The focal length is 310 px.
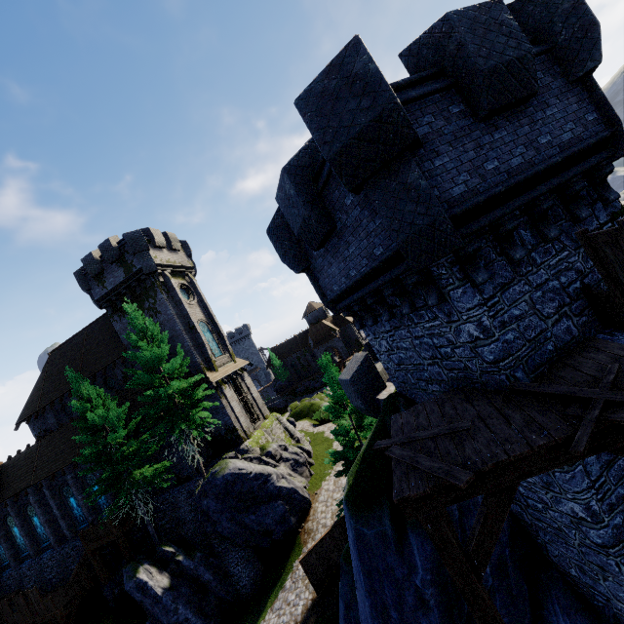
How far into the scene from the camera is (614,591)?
5.73 m

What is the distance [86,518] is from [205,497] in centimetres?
1496

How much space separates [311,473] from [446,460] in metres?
24.2

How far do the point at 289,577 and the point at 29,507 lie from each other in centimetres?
2581

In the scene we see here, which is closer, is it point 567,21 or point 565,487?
point 565,487

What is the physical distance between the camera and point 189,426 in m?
19.9

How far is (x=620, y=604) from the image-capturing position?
18.9ft

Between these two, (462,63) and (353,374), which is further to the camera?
(353,374)

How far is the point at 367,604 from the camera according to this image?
22.9 feet

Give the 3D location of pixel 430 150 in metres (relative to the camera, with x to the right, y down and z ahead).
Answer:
(2.03, -2.77, 5.35)

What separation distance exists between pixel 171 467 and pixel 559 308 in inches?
1057

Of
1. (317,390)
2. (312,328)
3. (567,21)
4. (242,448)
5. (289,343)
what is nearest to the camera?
(567,21)

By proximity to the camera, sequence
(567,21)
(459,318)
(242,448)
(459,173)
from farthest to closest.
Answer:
(242,448) > (567,21) > (459,318) > (459,173)

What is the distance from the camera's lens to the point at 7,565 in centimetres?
2916

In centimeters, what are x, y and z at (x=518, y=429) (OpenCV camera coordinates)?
(299, 170, 453)

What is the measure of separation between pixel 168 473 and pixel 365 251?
24385 mm

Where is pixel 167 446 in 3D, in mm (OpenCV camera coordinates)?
(-11167, 10339, 24062)

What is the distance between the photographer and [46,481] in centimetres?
2708

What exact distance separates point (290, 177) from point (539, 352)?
623 centimetres

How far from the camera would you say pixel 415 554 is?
6.05 m

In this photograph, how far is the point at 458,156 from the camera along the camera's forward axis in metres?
5.46

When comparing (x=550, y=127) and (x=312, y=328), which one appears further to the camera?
(x=312, y=328)

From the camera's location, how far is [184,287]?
97.9ft
